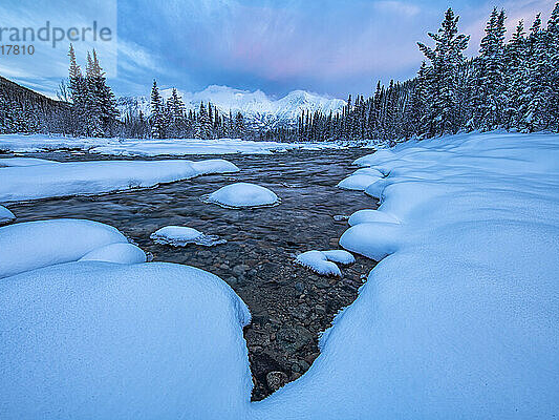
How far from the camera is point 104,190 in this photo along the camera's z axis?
729 centimetres

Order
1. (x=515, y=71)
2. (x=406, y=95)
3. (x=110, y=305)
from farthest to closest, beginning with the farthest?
1. (x=406, y=95)
2. (x=515, y=71)
3. (x=110, y=305)

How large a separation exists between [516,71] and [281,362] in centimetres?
2338

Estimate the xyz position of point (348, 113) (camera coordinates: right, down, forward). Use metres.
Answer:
(19.66, -27.32, 74.10)

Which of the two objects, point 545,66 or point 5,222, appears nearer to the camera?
point 5,222

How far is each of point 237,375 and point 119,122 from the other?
50224 mm

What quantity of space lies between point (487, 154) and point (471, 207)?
6345 millimetres

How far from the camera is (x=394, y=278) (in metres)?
2.19

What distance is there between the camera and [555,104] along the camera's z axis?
1283 centimetres

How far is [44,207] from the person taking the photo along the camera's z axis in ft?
18.5

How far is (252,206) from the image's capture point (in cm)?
604

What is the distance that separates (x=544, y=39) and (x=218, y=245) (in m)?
20.9

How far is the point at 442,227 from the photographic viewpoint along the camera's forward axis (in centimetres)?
318

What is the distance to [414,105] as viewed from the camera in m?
32.4

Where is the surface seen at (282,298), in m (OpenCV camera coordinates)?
(0.03, 0.92, 2.67)

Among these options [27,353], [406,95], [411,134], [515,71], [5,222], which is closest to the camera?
[27,353]

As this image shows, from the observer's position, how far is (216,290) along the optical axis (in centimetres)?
200

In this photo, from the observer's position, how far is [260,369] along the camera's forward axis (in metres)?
1.84

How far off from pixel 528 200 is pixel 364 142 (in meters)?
49.8

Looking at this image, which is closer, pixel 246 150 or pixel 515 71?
pixel 515 71

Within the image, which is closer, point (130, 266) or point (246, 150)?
point (130, 266)

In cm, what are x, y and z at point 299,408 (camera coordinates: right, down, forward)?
(10, 99, 129)

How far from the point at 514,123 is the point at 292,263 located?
1844cm
